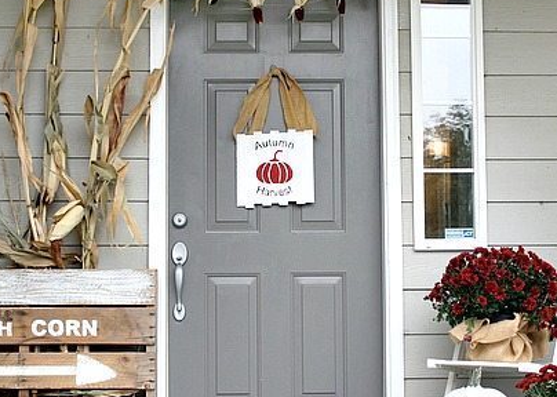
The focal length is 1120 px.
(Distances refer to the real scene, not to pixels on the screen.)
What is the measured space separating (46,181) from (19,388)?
31.7 inches

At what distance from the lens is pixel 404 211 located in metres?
4.39

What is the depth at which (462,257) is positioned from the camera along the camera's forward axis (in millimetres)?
4090

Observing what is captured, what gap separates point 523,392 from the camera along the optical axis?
4.29m

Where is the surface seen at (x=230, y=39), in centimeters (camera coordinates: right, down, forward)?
(-19, -64, 456)

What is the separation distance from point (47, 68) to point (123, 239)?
2.36 ft

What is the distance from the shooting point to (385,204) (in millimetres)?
4414

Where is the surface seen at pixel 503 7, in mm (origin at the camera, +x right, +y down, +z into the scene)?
(895, -758, 4502)

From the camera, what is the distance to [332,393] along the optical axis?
4.47m

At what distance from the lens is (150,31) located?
4420mm

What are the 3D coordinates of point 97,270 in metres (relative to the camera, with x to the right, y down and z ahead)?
(-0.67, 0.27, 4.10)

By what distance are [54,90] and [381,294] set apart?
151cm

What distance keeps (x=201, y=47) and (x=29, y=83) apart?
27.6 inches

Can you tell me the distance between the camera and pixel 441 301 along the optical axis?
4.07 m

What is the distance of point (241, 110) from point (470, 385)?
145cm

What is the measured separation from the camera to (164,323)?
4.34m

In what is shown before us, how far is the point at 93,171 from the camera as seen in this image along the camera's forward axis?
4.22m

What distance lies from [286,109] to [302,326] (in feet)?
2.85
